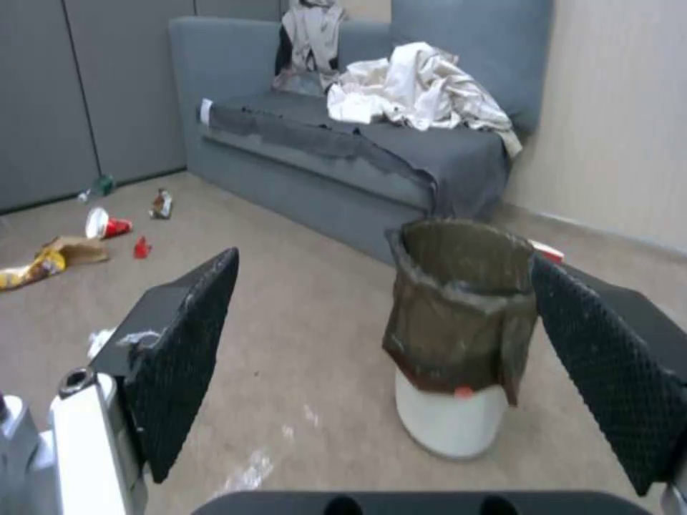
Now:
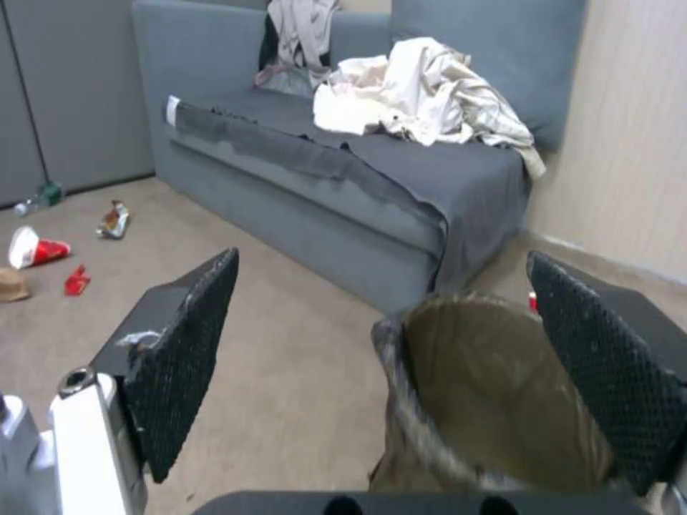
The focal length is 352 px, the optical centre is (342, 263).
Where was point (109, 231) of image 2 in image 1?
[159, 212]
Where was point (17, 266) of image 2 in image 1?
[93, 237]
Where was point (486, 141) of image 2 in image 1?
[472, 126]
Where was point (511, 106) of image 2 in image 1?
[492, 97]
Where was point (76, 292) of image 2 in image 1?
[143, 255]
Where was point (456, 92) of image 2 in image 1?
[446, 86]
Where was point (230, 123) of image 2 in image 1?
[258, 118]
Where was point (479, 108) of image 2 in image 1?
[465, 99]
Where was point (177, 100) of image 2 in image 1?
[210, 102]
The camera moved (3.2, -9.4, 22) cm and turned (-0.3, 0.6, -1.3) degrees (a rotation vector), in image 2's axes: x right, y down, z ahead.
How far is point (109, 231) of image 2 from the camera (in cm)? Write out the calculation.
Match in image 1: (159, 212)
Lens distortion: small, but non-square pixels can throw off triangulation
Depth ~ 114.6 cm
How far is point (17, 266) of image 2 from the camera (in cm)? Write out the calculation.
Match in image 1: (93, 237)
Lens distortion: small
Corrected for the turn = (93, 237) rotated by (0.3, -0.6, 1.3) degrees = (88, 229)
Disparity in x = 88 - 17 = 71 px
Pixels from centre = 88 - 342 = -254 px
Depth = (focal length * move right - pixels from centre * move ahead) / disparity = (352 * 3.2 - (-254) * 22) / 71 = (1126.4 - (-5588)) / 71 = 6714.4 / 71 = 94.6 cm
